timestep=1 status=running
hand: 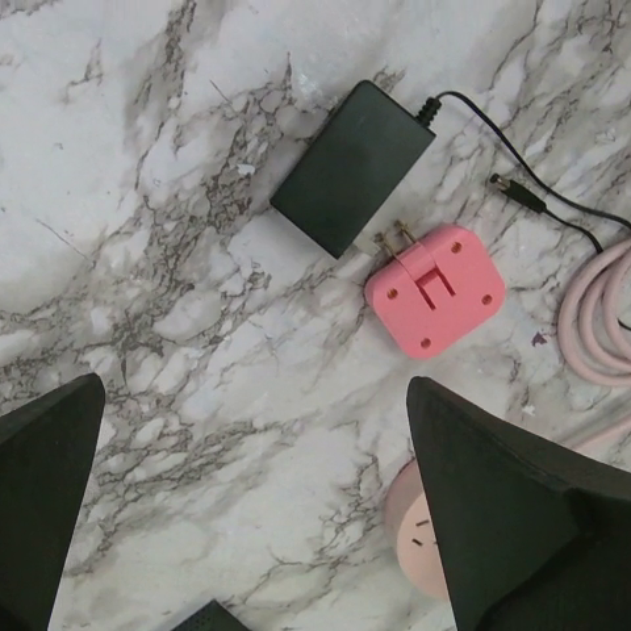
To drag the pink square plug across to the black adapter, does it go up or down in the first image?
up
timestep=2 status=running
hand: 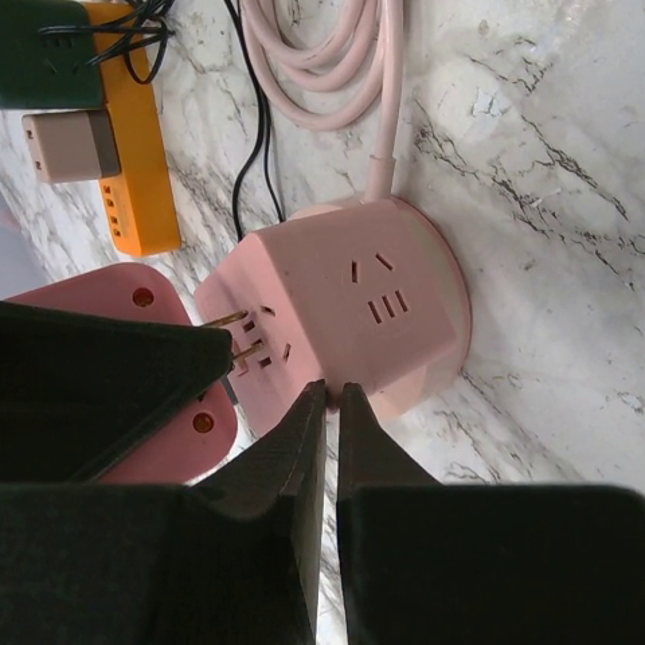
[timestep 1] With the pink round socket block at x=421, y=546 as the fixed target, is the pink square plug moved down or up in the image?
down
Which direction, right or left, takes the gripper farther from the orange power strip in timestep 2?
right
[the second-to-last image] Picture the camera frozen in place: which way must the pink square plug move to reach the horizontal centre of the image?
left
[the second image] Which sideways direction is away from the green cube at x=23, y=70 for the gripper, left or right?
right
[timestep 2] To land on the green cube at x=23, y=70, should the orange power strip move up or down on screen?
up
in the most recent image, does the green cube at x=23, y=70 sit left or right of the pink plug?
left
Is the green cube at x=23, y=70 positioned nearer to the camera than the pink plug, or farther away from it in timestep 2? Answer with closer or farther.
farther
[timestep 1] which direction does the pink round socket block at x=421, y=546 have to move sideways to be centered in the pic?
left
